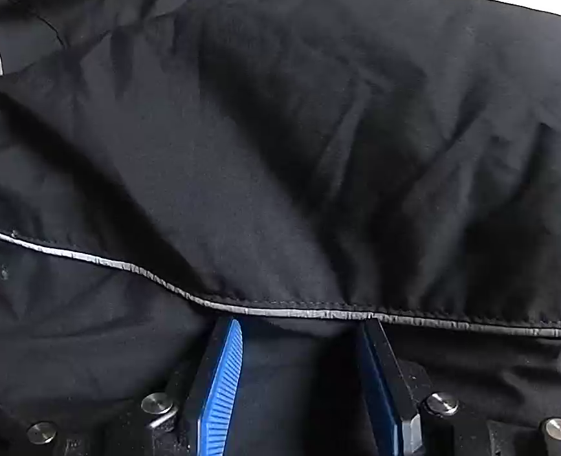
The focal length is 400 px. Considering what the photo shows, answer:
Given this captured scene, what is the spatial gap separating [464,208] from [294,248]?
4.8cm

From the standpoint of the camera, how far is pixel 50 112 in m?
0.112

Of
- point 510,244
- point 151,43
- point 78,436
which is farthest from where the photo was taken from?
point 151,43

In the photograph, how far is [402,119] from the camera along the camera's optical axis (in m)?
0.104

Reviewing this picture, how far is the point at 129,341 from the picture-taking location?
0.110 meters

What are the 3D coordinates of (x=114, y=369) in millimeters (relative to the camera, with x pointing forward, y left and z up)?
(108, 51, -43)

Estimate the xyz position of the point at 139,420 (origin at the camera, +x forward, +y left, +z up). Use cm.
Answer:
(6.8, 2.8, -3.7)

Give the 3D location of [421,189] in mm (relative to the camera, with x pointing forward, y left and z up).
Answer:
(101, -38, 10)

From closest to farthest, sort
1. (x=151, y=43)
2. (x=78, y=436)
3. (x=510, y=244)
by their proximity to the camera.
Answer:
1. (x=78, y=436)
2. (x=510, y=244)
3. (x=151, y=43)

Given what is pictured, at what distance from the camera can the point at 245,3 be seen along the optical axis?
0.374ft

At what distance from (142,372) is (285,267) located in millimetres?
54

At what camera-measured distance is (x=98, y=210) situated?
11.4cm

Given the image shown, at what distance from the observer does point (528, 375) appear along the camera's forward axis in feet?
0.293

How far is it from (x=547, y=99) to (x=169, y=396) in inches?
5.27

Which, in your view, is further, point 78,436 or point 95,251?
point 95,251

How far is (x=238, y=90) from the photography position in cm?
11.3

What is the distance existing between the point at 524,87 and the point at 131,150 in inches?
4.84

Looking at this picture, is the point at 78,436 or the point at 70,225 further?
the point at 70,225

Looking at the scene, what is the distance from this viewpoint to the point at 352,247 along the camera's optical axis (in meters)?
0.106

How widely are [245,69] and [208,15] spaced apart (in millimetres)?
26

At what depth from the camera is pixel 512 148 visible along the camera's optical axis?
0.099m

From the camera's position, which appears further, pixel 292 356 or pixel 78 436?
pixel 292 356

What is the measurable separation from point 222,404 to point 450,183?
81mm
